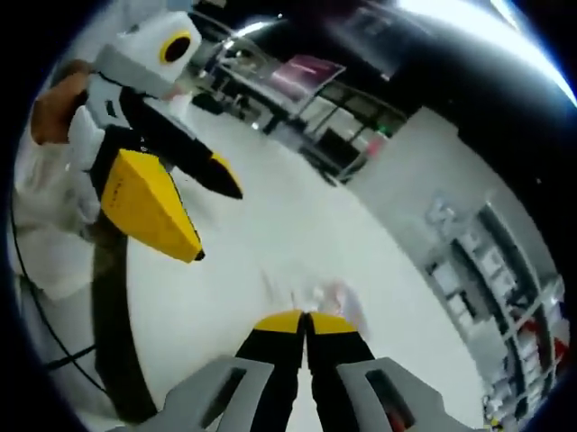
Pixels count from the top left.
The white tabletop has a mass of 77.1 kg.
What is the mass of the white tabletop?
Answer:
The white tabletop has a mass of 77.1 kg.
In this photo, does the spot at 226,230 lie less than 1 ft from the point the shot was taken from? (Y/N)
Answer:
Y
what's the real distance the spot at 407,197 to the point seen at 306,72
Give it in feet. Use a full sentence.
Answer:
The estimated distance from the point seen at 306,72 to the spot at 407,197 is 8.2 ft.
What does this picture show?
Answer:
A fisheye view from a gripper over a white table, with another yellow-tipped gripper at the upper left and cluttered shelves in the background.
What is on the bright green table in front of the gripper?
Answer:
The table is white, not green, and a blurry clear-and-pinkish item is lying on it.
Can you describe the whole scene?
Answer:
A gripper with yellow tips points across a white tabletop, where a blurry, partly see-through item lies just ahead. A second gripper in white, black and yellow reaches in from the left, near what looks like a person's hand. Behind the table are racks and shelves holding many items, with bright lights against a dark ceiling.
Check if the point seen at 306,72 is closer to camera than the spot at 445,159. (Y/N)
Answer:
Y
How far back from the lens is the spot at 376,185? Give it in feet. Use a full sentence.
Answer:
The camera sees the spot at 376,185 at a depth of 9.0 ft.
